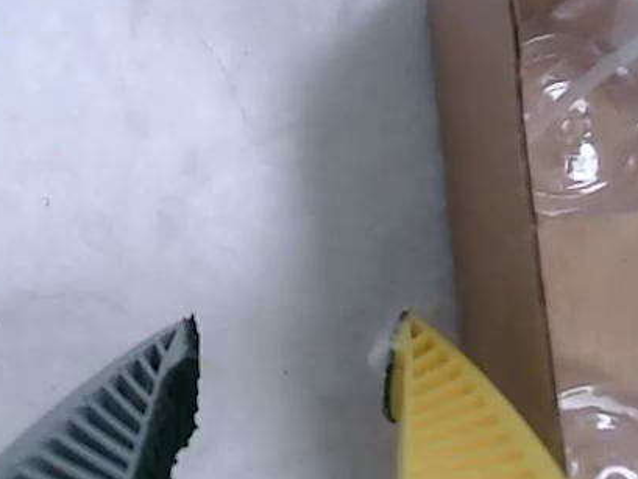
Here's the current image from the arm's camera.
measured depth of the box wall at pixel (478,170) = 136 mm
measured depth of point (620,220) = 163 mm
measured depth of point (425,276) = 163 mm
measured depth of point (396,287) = 162 mm
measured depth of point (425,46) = 164 mm
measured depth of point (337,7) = 162 mm
